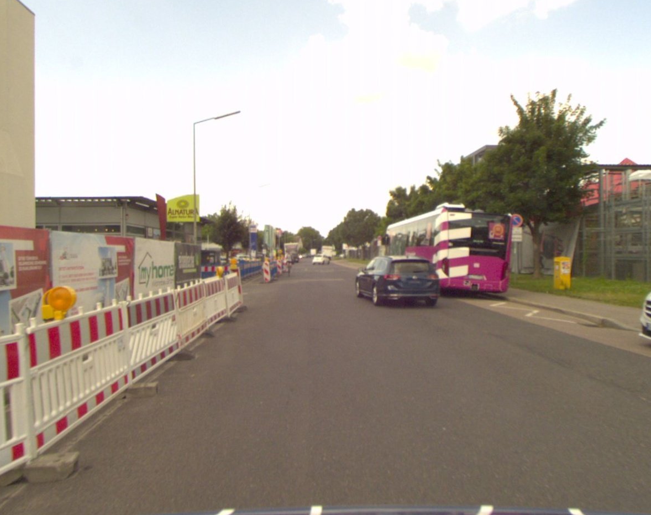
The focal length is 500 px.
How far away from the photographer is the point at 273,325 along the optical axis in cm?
1198

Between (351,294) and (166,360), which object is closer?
(166,360)

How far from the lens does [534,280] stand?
2671 centimetres

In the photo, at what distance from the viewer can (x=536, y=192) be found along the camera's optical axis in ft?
82.6

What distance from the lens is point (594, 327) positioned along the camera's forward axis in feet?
41.0

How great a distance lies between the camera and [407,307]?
15.0 meters

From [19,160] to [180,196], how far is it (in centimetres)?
1102

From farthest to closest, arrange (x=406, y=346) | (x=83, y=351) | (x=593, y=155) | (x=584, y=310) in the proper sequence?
(x=593, y=155)
(x=584, y=310)
(x=406, y=346)
(x=83, y=351)

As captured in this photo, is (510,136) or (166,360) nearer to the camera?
(166,360)

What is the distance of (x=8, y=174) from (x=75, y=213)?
12.5 metres

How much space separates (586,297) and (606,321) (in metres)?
5.34

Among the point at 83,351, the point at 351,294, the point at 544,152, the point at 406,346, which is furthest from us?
the point at 544,152

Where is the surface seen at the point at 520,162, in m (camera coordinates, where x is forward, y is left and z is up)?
(25.30, -9.70, 4.74)

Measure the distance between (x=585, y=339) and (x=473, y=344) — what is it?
275 centimetres

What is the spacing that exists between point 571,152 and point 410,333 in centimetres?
1905

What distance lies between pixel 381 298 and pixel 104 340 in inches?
363

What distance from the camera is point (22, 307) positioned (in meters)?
6.71

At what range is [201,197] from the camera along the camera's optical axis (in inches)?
1218

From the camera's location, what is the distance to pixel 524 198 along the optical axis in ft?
82.1

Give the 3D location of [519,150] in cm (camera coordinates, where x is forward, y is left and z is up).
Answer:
(2557, -977, 540)

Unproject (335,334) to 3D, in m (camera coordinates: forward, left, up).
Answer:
(10.24, -0.19, -1.56)

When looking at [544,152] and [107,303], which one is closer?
[107,303]

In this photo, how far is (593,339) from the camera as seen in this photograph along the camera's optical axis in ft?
33.3
